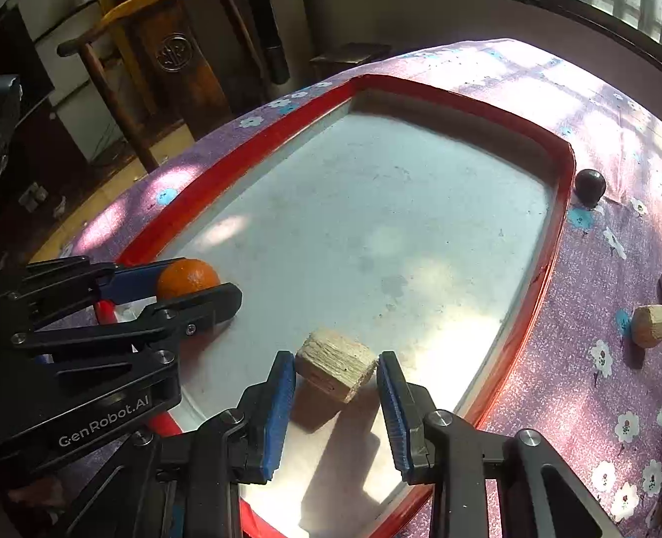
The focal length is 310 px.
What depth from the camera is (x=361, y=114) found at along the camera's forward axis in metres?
0.255

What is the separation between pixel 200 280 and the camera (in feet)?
0.456

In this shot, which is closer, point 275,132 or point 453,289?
point 453,289

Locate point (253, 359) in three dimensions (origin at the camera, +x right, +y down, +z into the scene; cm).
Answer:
(-3.8, 4.4, 14.1)

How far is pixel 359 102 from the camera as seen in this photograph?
0.851ft

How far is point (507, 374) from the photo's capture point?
0.093m

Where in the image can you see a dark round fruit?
(589, 188)

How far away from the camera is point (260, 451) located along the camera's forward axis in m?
0.068

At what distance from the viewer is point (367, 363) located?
0.111 meters

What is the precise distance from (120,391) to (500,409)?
0.146 m

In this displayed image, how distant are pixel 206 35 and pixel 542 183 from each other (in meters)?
1.914

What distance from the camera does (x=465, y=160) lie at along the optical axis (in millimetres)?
202

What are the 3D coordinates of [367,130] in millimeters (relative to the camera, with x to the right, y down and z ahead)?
(30, -117, 237)

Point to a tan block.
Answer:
[336,363]

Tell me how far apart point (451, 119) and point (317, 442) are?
10.06 inches

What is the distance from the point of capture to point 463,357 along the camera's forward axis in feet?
0.418

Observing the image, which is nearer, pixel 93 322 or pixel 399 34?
pixel 93 322

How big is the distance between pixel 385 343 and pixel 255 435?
0.263ft

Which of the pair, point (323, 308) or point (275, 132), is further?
point (275, 132)
